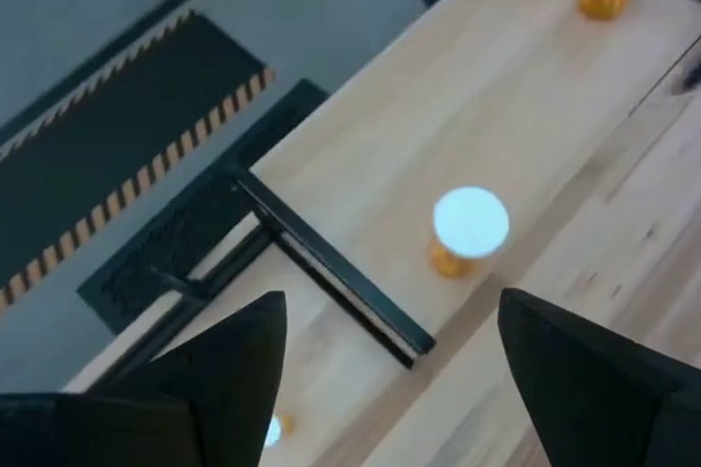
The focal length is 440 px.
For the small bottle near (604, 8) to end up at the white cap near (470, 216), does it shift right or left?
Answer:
left
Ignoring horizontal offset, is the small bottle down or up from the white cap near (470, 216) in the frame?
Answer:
up
